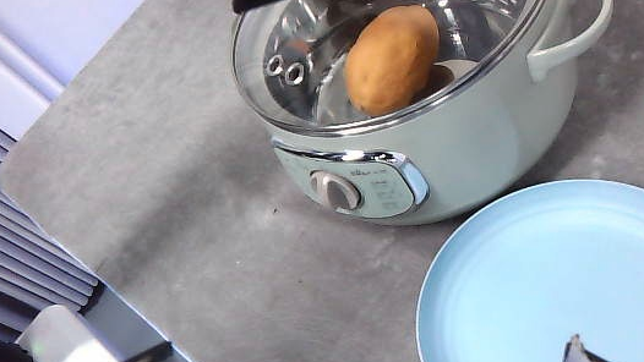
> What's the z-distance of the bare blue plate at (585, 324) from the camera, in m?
0.366
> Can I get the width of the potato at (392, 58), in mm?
64
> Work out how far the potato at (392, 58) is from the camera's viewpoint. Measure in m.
0.417
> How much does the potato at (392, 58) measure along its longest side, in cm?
9.3
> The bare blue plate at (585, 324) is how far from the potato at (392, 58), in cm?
23.7
